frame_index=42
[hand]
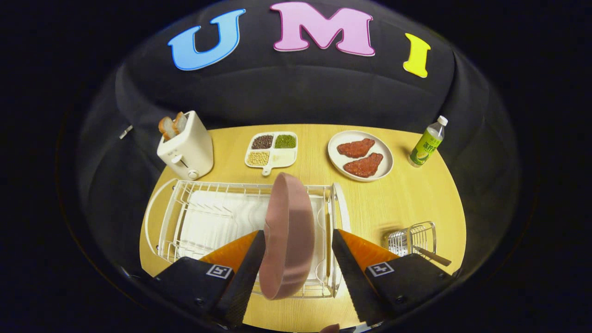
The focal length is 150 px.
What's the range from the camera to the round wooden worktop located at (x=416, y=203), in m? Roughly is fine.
approximately 0.33 metres
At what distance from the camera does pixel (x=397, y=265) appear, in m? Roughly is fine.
approximately 0.06 metres
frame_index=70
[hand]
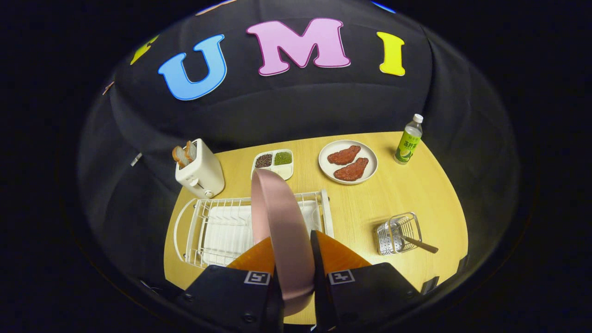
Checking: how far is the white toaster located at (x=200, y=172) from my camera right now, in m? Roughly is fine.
approximately 0.39 metres
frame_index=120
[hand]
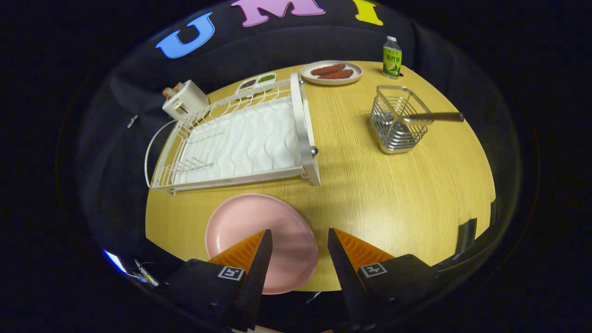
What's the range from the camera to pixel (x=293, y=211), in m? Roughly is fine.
approximately 0.22 metres
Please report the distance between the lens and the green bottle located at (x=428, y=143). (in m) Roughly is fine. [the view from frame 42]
approximately 0.32 metres
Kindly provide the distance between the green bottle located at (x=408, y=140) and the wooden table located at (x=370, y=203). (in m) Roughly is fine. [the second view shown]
approximately 0.26 metres
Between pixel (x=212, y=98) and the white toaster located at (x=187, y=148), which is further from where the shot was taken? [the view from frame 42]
pixel (x=212, y=98)
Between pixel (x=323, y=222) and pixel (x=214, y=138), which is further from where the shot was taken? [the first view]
pixel (x=214, y=138)
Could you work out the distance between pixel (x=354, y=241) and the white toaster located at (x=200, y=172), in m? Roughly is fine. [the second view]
approximately 0.49 metres
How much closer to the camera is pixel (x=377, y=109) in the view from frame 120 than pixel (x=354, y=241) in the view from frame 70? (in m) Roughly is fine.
0.11 metres
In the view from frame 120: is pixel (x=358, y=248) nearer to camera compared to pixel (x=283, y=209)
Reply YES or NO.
YES
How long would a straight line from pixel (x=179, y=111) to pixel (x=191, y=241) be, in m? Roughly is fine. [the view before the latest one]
approximately 0.61 metres
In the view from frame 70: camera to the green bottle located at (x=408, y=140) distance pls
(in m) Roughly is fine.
approximately 0.38 metres
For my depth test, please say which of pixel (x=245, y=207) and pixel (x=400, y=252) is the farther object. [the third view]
pixel (x=245, y=207)
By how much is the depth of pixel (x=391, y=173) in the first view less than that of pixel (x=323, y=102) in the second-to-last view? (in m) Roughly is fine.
0.16 metres
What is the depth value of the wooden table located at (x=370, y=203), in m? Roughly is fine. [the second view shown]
approximately 0.39 metres
